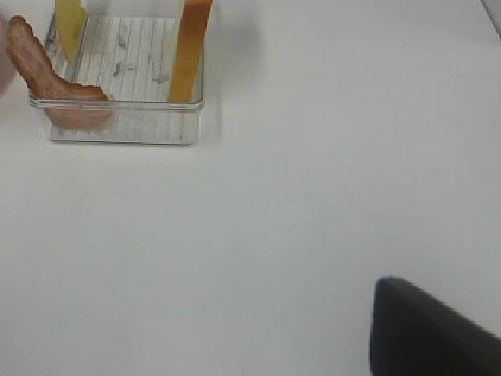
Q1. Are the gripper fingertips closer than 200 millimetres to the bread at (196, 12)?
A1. No.

